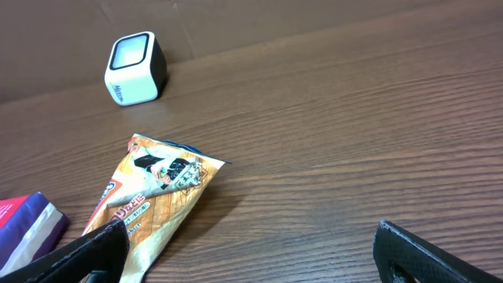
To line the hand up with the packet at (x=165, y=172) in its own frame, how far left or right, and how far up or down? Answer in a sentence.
Move the gripper 72 mm to the left and 43 mm down.
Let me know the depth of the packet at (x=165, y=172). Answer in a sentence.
The picture puts the packet at (x=165, y=172) at a depth of 216 mm.
